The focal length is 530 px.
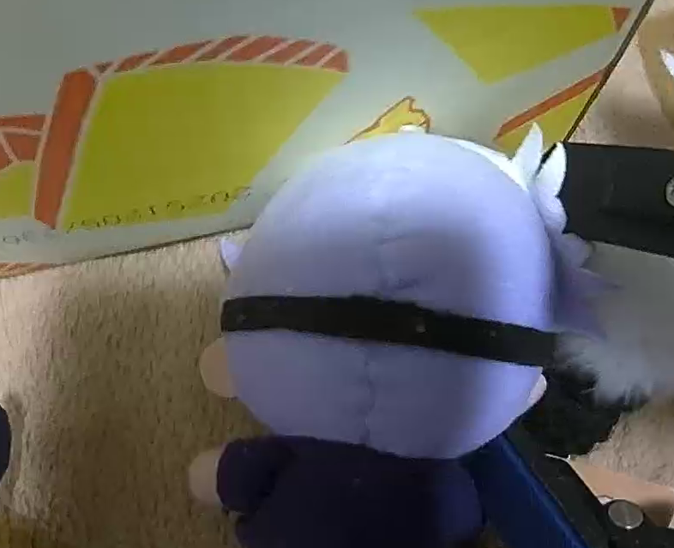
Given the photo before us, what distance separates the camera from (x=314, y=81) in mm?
91

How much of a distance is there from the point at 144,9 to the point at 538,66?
0.085 m

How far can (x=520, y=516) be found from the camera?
83 millimetres

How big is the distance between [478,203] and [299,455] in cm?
5.3

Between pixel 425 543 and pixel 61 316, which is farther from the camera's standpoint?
pixel 61 316

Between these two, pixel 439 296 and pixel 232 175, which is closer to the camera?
pixel 439 296

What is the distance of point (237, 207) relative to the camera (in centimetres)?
12.3

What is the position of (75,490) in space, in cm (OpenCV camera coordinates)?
(-5.8, 5.2, 10.5)

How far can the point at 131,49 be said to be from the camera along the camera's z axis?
7.1 centimetres

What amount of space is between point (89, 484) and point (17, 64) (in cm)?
9.2

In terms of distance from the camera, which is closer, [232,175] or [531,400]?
[531,400]

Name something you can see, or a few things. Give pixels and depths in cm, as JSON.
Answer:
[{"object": "doll", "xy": [377, 341], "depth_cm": 8.1}, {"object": "rug", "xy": [86, 376], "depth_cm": 11.7}, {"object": "cardboard box", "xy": [156, 33], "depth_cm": 7.0}]

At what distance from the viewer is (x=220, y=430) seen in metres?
0.116

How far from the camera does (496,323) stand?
0.080 m

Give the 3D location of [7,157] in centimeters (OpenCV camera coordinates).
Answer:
(-5.9, -2.1, 8.1)

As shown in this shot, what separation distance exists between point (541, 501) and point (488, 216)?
48 mm

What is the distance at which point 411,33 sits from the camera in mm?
87

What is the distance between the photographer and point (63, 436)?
11.0cm
